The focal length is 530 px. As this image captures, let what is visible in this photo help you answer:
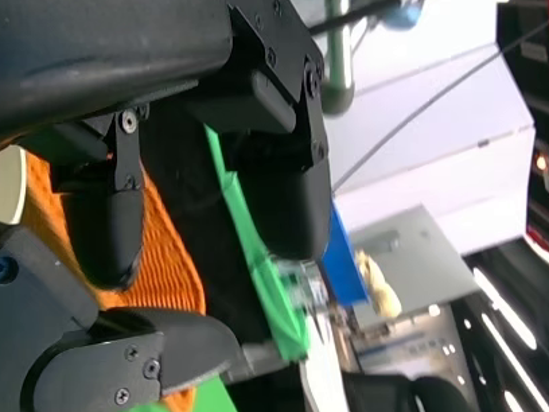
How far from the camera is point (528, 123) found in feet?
6.482

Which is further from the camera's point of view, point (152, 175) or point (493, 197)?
point (493, 197)

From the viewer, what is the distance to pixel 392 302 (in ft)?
3.937

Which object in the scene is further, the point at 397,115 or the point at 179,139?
the point at 397,115

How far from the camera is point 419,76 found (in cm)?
211.5

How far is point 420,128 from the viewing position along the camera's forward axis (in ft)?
6.828

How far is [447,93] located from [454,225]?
0.620 m

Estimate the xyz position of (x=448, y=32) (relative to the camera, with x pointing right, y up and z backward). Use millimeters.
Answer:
(649, 646, -2007)

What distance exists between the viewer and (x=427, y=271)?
1.530 m

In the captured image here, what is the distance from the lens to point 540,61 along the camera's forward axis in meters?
4.370

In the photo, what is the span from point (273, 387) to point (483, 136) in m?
1.198

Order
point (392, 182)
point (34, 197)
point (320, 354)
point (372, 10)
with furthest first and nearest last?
point (392, 182) → point (320, 354) → point (372, 10) → point (34, 197)

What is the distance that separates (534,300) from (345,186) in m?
4.005

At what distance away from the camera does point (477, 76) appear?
2051mm

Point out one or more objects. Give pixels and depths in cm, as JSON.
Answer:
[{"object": "basket", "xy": [166, 256], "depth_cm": 56.2}]

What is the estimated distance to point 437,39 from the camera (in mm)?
2025

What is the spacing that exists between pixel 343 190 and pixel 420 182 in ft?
1.015

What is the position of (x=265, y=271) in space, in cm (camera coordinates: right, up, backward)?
(-1.9, -13.5, -109.4)
